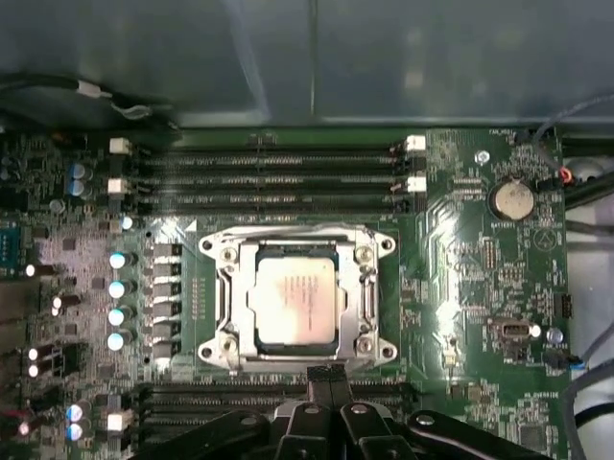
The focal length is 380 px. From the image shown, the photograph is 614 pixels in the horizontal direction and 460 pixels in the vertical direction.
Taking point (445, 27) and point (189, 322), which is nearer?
point (445, 27)

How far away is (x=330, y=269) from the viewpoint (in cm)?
19.2

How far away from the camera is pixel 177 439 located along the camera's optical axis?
95 mm

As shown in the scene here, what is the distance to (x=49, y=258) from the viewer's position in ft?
0.66

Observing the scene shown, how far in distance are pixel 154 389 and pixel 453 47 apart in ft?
0.67

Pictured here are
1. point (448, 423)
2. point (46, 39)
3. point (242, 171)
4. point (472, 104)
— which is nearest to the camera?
point (448, 423)

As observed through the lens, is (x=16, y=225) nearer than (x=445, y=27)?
No

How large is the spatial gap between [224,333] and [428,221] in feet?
0.40

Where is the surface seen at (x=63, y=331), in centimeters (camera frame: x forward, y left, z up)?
(19.9, 12.8, -5.1)

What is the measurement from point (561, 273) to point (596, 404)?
2.92 inches

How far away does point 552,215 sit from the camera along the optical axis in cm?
20.1

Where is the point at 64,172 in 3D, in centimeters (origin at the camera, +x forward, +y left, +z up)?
(20.4, 13.0, 3.3)

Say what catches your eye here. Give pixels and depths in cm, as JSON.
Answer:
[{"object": "motherboard", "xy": [481, 249], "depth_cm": 20.0}, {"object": "cpu", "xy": [294, 295], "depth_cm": 19.1}, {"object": "memory slot bank", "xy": [269, 173], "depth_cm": 20.1}]

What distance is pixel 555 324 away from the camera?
7.80 inches

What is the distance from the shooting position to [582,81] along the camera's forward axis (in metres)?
0.15

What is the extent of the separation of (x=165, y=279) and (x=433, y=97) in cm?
15.8

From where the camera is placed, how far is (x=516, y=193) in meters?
0.20

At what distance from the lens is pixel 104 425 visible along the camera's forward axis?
196 mm
